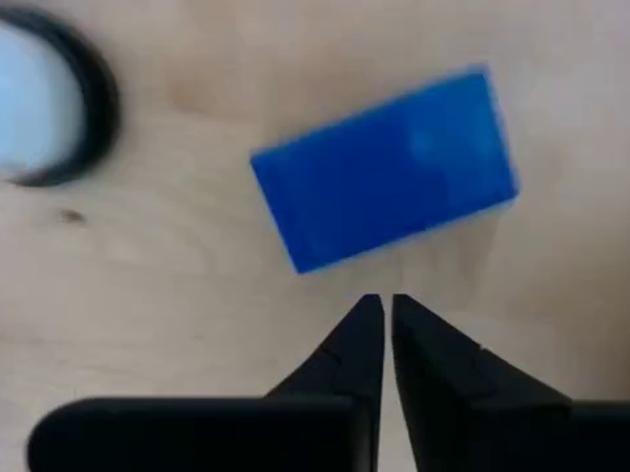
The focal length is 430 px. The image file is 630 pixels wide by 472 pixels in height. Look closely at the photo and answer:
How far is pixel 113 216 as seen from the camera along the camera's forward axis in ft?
0.44

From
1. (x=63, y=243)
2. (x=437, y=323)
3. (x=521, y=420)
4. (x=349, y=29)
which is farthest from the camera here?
(x=63, y=243)

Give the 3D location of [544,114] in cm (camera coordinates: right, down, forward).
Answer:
(6.8, -3.6, 12.0)

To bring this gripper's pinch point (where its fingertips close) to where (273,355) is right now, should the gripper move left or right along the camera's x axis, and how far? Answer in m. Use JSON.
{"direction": "left", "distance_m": 0.032}

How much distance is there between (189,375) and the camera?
14.9 centimetres

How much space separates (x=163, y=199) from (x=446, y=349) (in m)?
0.10

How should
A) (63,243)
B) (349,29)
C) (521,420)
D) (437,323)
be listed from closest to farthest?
(521,420), (437,323), (349,29), (63,243)

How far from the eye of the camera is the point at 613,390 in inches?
5.73

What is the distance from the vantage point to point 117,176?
0.428 feet

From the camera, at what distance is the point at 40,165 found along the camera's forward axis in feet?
0.40

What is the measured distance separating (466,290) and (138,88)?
0.12 metres

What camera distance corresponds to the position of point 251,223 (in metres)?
0.13

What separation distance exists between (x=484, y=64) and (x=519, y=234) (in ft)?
0.17

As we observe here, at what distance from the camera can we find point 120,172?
130 millimetres

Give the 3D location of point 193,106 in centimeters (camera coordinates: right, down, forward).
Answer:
(-3.5, -3.7, 12.4)

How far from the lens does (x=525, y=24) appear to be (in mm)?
114

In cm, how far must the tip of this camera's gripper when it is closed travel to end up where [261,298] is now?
4.7

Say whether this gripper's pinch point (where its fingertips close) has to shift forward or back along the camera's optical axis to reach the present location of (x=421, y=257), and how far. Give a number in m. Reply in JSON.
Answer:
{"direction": "forward", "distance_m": 0.026}

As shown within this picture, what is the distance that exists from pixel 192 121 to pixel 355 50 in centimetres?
5.1

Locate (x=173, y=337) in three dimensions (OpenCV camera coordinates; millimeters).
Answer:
(-47, 34, 145)

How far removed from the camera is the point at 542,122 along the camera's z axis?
0.12 m

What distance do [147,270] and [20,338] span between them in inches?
2.03

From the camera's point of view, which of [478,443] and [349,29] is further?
[349,29]

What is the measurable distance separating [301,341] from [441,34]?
104mm

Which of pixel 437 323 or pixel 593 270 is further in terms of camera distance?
pixel 593 270

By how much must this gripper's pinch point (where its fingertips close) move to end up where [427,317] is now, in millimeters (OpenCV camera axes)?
(6, -2, -21)

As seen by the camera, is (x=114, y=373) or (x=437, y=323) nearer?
(x=437, y=323)
